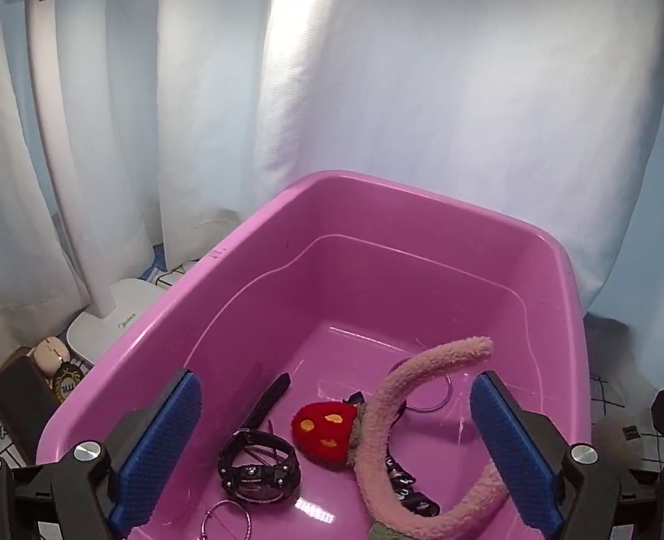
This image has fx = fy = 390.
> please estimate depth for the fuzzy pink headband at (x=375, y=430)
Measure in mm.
298 mm
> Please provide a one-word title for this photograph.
Accessories
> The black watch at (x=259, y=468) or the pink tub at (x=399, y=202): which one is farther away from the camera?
The pink tub
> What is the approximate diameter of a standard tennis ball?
Approximately 6.7 centimetres.
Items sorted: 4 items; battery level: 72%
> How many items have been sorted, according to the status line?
According to the status line, 4 items have been sorted.
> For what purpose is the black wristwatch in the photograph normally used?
A wristwatch is normally worn on the wrist to tell the time.
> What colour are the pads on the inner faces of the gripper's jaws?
The pads on the gripper's jaws are blue.
